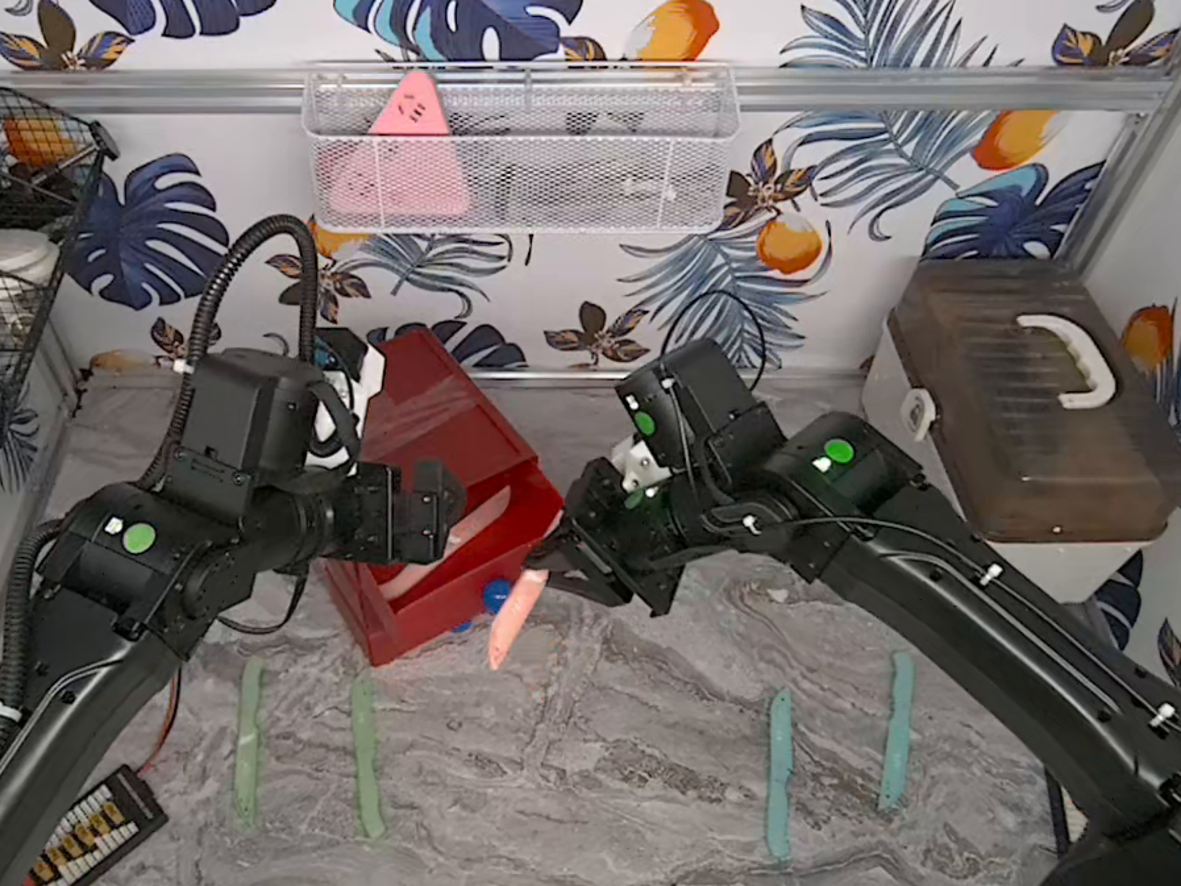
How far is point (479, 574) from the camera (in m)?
0.801
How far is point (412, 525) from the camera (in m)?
0.631
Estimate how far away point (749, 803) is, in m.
0.901
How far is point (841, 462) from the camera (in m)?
0.518
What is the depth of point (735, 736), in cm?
94.3
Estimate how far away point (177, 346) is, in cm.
126.1
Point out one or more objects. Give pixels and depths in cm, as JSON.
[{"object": "left yellow connector board", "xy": [145, 814], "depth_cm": 87.6}]
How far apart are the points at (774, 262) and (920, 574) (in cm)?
74.2
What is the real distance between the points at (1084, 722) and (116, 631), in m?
0.444
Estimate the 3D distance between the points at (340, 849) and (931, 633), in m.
0.576
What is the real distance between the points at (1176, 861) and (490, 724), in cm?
61.3
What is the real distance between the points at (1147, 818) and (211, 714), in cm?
76.7
